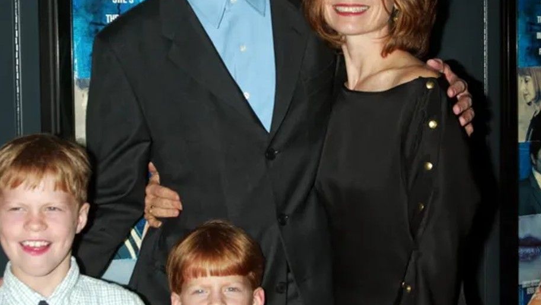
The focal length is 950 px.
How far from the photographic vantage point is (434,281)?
2.05m

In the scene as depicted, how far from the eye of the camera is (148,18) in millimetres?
2362

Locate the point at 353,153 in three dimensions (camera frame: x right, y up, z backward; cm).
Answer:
(19, 0, -218)

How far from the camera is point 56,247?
1949 mm

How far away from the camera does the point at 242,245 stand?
2.13 metres

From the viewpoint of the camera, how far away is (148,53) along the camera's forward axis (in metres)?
2.33

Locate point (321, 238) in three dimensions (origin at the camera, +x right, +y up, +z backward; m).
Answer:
(0.12, -0.20, -2.29)

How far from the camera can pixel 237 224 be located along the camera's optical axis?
2.27 m

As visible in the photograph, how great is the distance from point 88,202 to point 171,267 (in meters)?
0.32

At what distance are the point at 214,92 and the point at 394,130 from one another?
44 cm

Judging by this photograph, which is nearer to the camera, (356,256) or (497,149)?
(356,256)

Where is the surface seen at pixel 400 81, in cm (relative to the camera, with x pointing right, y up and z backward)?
(29, 16, -215)

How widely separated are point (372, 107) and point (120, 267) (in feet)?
3.63

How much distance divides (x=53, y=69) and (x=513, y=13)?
171 centimetres

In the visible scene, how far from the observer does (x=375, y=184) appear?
2134mm

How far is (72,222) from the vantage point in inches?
78.4

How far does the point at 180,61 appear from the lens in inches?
90.0

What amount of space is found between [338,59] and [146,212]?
61cm

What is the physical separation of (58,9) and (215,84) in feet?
2.35

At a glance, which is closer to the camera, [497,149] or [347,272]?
[347,272]

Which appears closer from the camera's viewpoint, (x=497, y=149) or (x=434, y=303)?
(x=434, y=303)
